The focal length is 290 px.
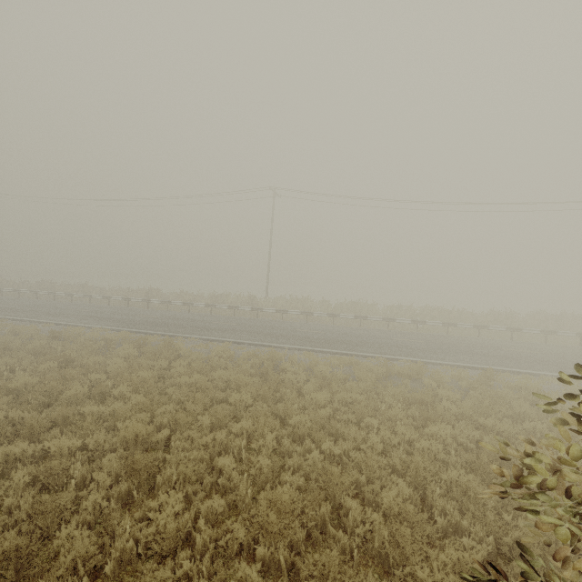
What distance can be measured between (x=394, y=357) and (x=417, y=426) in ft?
20.5

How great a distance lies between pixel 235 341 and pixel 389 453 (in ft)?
34.2

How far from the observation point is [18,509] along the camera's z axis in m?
4.75

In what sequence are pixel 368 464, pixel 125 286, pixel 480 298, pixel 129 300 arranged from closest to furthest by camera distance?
pixel 368 464 → pixel 129 300 → pixel 125 286 → pixel 480 298

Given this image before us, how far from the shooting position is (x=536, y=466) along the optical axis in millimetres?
2584

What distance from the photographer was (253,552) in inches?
170

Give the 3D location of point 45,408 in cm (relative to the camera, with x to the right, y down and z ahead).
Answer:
(-679, 325, 803)

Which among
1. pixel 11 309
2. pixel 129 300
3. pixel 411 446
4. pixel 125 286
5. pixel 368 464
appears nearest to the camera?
pixel 368 464

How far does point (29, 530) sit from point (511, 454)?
667cm

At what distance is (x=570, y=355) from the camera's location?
15641mm

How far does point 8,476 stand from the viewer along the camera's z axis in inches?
221

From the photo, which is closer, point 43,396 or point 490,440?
point 490,440

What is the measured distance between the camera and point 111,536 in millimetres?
4391

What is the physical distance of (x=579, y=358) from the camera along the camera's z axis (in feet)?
49.2

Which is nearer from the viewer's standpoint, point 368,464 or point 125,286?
point 368,464

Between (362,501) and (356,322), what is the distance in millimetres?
18813

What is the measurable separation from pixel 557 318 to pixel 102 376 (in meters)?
31.1

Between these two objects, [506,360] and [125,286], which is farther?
[125,286]

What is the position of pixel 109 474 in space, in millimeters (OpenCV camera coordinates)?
(-3434, 3468, 5508)

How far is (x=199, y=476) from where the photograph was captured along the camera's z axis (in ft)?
18.7

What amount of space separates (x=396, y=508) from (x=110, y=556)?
4238mm

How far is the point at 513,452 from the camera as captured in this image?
2895mm
